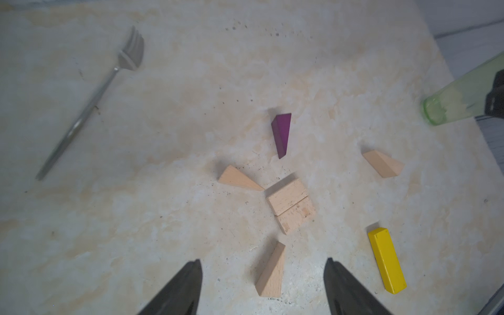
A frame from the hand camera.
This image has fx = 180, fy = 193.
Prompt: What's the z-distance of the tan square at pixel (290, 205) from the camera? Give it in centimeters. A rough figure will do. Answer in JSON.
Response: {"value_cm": 26}

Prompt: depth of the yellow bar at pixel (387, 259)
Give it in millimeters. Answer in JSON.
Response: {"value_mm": 278}

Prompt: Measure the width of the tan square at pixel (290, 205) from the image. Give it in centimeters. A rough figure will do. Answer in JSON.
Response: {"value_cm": 3}

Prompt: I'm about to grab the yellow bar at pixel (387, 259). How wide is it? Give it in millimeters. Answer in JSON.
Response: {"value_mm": 34}

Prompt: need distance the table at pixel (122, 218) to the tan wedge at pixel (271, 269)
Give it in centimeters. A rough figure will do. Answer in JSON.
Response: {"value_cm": 20}

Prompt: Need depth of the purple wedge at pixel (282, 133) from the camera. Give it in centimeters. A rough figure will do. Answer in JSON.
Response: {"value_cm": 26}

